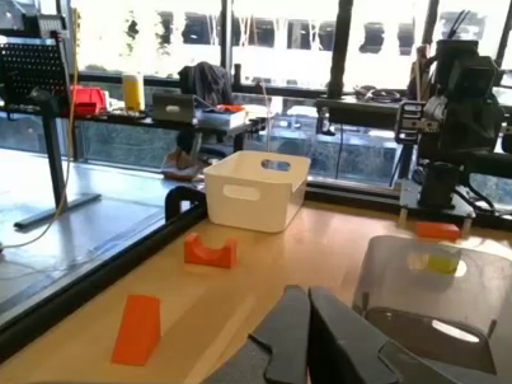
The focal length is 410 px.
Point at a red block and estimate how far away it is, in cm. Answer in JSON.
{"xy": [441, 230], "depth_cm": 66.8}
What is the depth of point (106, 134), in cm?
440.1
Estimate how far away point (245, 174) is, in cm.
79.3
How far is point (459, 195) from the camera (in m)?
0.737
